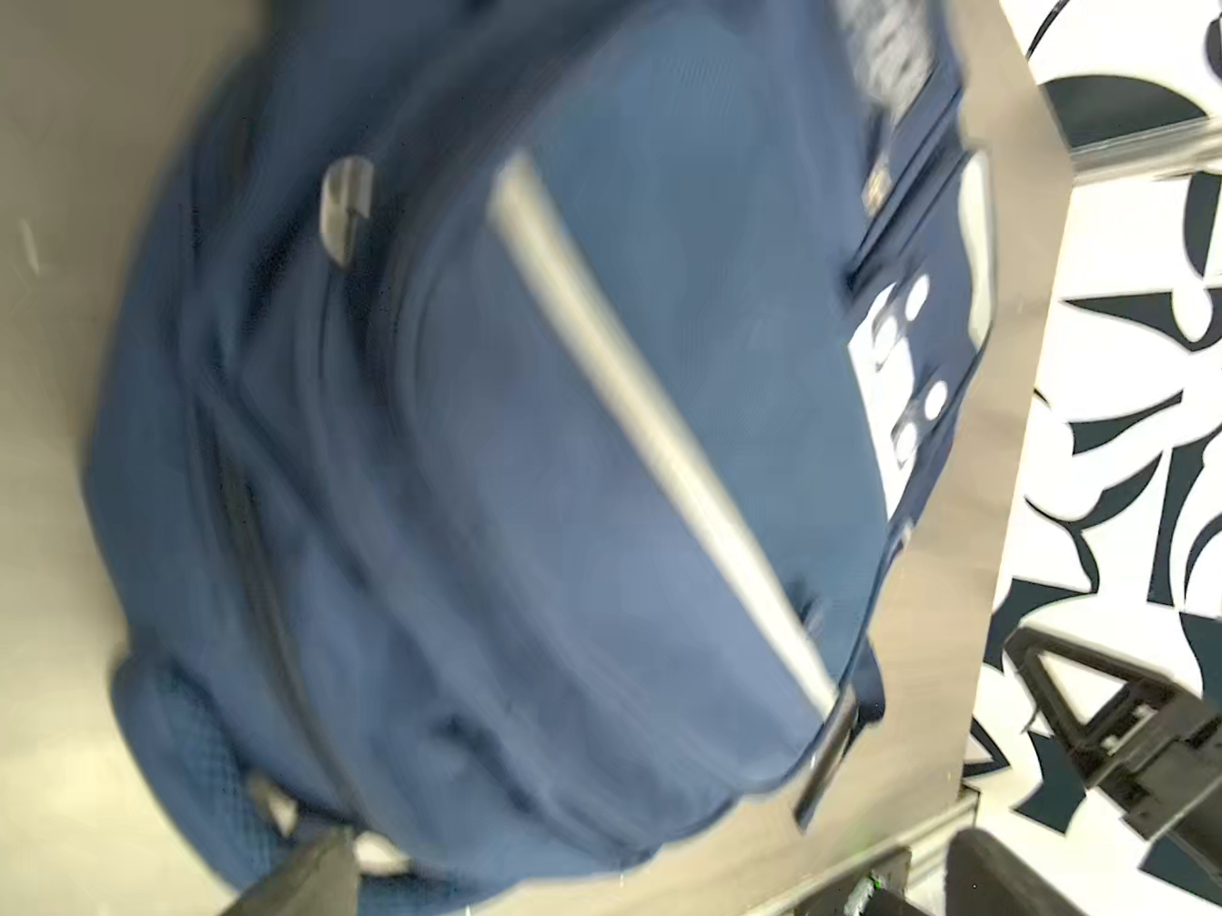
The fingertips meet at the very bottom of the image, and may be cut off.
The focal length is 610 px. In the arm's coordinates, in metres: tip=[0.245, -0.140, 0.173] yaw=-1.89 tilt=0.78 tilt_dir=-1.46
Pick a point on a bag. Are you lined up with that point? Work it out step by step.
Bag: at (550, 335)
Where the gripper would land, going straight down: (395, 687)
Error right in the image ~ 0.030 m
Error up in the image ~ 0.084 m
Image right, in the arm's axes = (cos(yaw), sin(yaw)) = (cos(-1.89), sin(-1.89)) = (-0.314, -0.949)
Image up, in the arm's axes = (-sin(yaw), cos(yaw)) = (0.949, -0.314)
Move = error right * image right + error up * image up = 0.030 * (-0.314, -0.949) + 0.084 * (0.949, -0.314) = (0.070, -0.055) m
New position = tip + move = (0.245, -0.140) + (0.070, -0.055) = (0.315, -0.195) m
Distance to move = sqrt(0.070**2 + (-0.055)**2) = 0.089 m
Lined up (within 0.02 m)? 0.089 >= 0.02, so no
